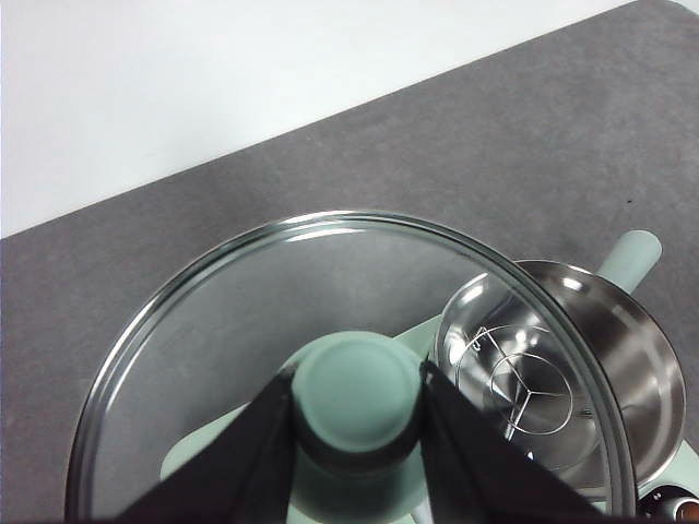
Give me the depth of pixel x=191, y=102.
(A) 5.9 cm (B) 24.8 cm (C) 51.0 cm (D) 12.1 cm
C
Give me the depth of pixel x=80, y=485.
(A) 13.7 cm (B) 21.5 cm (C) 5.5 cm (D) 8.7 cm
A
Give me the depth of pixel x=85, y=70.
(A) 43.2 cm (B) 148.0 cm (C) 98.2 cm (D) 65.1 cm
A
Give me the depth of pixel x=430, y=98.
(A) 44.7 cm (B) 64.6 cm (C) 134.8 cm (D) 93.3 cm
B
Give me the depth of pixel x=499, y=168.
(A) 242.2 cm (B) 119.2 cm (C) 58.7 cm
C
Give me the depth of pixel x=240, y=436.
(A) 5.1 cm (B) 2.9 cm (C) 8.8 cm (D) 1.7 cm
C
